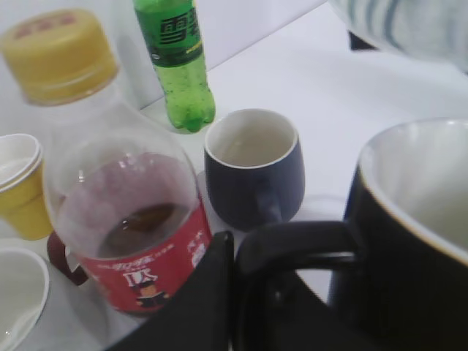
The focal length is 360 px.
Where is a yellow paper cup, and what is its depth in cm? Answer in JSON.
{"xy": [18, 186], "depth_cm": 30.8}
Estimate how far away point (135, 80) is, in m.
0.485
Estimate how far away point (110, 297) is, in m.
0.165
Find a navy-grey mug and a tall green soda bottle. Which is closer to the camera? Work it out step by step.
Navy-grey mug: pixel (255, 172), depth ≈ 26.7 cm
Tall green soda bottle: pixel (176, 66), depth ≈ 38.5 cm
Depths: 26.7 < 38.5
Closer to the camera: navy-grey mug
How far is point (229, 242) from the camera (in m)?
0.108
